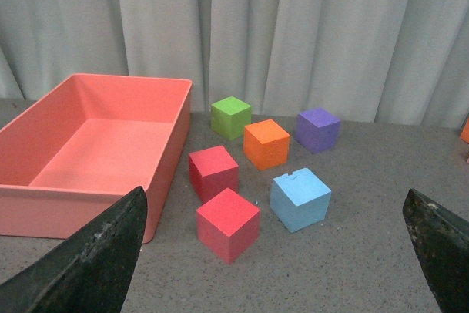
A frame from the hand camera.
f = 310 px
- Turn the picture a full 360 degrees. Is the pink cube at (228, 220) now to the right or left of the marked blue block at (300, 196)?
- Left
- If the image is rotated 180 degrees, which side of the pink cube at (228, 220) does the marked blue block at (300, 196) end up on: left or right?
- Left
